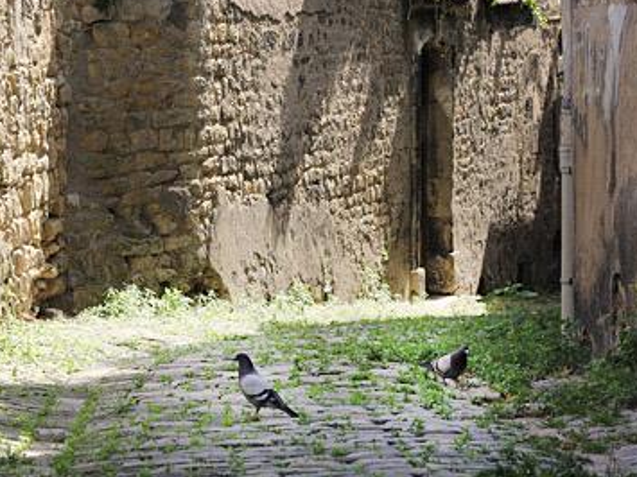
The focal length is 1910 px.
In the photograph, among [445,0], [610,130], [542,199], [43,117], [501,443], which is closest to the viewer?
[501,443]

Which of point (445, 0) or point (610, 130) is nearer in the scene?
point (610, 130)

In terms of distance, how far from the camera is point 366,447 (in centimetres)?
882

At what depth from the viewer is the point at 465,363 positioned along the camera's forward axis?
11.5 meters

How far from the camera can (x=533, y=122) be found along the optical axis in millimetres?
25082

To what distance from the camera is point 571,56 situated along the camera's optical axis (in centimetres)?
1350

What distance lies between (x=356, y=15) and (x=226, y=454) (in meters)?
11.7

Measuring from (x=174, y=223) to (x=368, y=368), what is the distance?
4698mm

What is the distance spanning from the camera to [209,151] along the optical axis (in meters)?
16.4

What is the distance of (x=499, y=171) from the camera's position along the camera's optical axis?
2405 centimetres

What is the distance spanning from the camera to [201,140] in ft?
53.5

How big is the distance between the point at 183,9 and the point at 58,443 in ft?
23.8

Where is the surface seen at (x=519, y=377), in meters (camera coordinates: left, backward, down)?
(-1.22, -11.63, 0.84)

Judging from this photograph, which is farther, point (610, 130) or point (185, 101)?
point (185, 101)

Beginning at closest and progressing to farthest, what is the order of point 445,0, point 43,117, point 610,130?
point 610,130, point 43,117, point 445,0

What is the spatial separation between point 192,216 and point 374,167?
15.3 ft

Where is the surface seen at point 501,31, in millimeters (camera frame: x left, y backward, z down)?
(-2251, -23548, -2550)

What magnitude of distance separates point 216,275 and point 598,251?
16.1ft

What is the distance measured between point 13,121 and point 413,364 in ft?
13.1

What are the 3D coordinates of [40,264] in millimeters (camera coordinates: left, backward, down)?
(2211, -15126, 207)

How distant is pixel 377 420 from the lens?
9724mm

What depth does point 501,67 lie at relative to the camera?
77.7 feet

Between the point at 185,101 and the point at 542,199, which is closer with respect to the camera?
the point at 185,101
